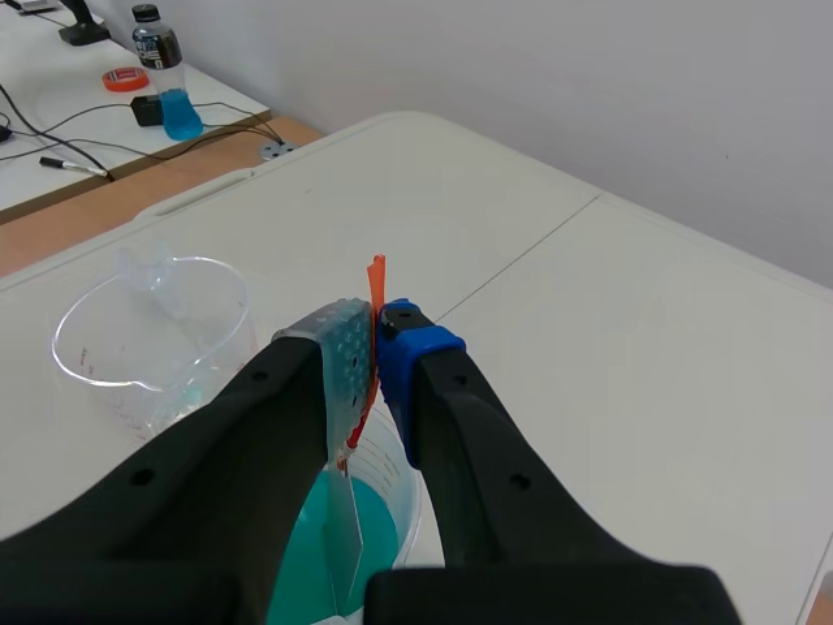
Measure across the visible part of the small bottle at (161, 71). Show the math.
Actual size ≈ 6.2 cm
Edges: (149, 76), (183, 65)
Size in the image = √((183 − 149)² + (76 − 65)²) = 36 px
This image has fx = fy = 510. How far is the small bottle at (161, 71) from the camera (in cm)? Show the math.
Depth = focal length × actual size ÷ size in the image = 510 × 6.2 ÷ 36 = 87.8 cm
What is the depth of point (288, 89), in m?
1.004
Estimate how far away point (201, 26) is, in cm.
109.0
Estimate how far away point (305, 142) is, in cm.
98.1
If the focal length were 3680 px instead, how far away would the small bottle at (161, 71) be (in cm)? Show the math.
Depth = focal length × actual size ÷ size in the image = 3680 × 6.2 ÷ 36 = 633.8 cm
